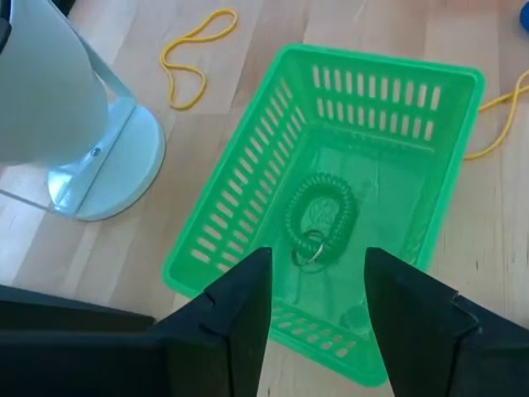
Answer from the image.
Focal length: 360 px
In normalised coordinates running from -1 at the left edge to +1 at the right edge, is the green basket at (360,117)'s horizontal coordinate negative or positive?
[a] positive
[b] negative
a

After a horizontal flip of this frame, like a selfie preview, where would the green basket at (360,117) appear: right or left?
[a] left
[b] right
a

